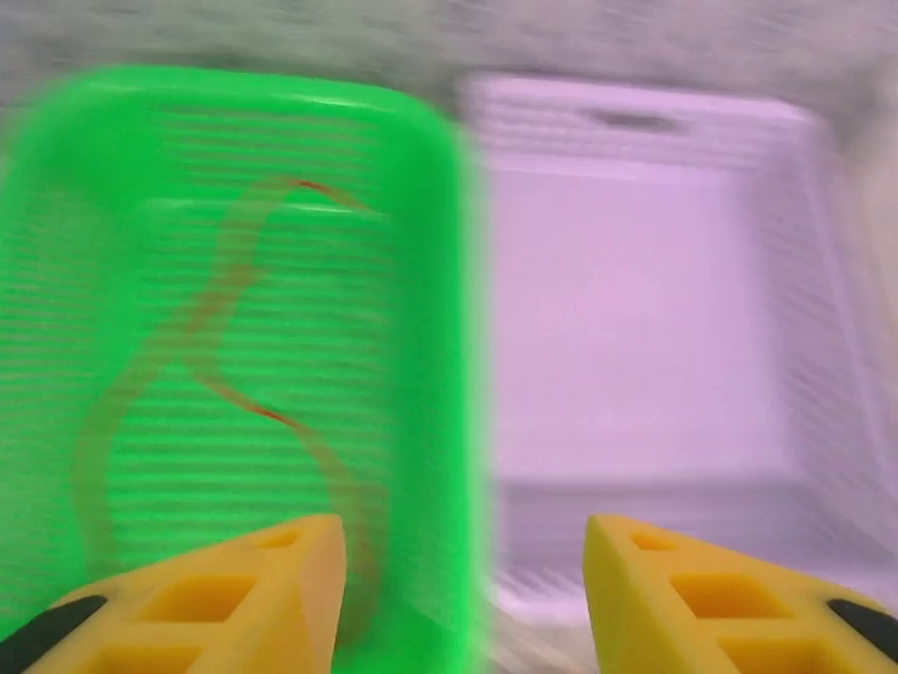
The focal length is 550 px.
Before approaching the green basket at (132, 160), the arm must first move 218 mm left and 22 mm up.
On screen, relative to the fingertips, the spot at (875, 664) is lower.
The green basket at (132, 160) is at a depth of 360 mm.
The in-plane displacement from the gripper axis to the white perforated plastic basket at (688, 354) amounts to 173 mm right and 121 mm down.
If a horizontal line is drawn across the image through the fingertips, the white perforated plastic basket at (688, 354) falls above it.
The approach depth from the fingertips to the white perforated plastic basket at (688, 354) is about 307 mm.
